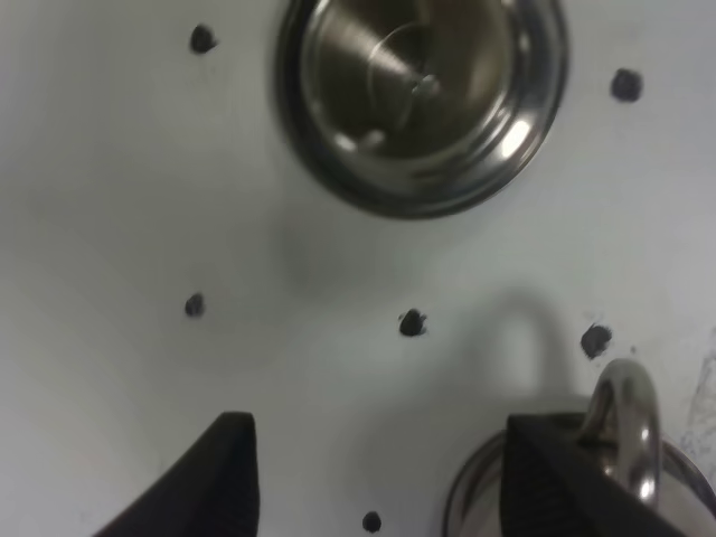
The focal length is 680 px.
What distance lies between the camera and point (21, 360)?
0.293m

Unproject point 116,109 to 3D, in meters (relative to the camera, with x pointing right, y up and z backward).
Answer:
(-0.095, 0.063, -0.265)

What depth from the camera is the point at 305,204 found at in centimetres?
25.6

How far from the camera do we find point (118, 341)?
28.2cm

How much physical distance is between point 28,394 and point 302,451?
0.405 ft

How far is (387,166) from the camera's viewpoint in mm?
244

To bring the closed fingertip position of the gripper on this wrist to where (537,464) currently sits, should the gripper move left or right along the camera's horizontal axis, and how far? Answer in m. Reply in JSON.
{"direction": "right", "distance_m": 0.022}

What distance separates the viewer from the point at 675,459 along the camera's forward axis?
23.7 centimetres

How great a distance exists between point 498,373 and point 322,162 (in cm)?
10.2

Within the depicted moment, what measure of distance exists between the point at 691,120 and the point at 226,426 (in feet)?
0.618

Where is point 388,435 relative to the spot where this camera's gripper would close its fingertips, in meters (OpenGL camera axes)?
(0.007, -0.034, -0.142)

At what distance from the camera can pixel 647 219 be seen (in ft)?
0.764

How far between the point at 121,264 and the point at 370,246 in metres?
0.103

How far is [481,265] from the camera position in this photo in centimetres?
24.7

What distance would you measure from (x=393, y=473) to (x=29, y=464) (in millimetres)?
162

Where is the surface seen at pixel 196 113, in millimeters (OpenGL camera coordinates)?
(-63, 60, -259)

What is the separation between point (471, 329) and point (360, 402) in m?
0.053

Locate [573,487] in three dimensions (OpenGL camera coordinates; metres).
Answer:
(0.028, -0.029, -0.093)

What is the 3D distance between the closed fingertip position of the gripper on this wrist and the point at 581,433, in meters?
0.134

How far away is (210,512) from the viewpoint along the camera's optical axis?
3.61 inches

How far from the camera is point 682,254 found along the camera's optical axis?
232mm

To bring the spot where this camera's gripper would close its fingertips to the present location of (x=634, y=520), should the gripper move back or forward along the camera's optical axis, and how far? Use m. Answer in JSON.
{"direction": "back", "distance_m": 0.038}
